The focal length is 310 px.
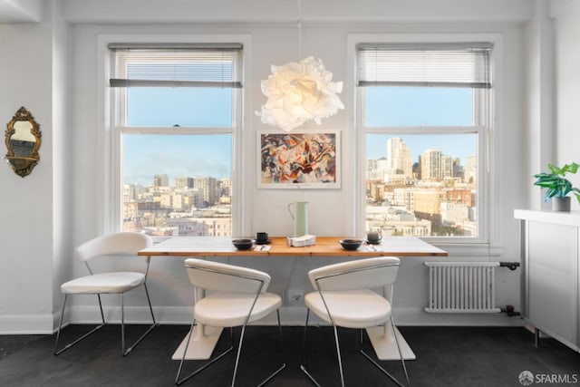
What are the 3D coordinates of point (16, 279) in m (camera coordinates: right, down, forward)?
(-2.40, 0.76, 2.69)

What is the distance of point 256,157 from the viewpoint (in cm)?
286

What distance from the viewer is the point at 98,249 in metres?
2.70

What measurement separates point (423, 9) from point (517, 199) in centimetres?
193

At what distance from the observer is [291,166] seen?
9.37 ft

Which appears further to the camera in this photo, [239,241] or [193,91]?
[193,91]

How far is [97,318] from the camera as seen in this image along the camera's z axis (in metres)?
2.84

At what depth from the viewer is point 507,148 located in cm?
283

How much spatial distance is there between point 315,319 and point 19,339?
2.50 meters

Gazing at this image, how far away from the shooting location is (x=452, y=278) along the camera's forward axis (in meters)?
2.74

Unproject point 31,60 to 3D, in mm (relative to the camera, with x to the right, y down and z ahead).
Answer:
(-2256, -1162, 2670)

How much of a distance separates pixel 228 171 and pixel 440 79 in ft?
7.24

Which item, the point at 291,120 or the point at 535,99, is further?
the point at 535,99

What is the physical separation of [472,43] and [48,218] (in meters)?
4.13

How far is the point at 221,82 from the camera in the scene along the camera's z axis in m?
2.89

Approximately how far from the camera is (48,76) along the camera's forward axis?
8.75 ft

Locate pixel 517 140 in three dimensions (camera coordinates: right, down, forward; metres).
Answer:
(2.11, -0.49, 2.83)

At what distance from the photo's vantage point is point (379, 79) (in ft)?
9.57

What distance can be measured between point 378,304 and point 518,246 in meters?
1.84

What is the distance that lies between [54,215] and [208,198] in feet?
4.33
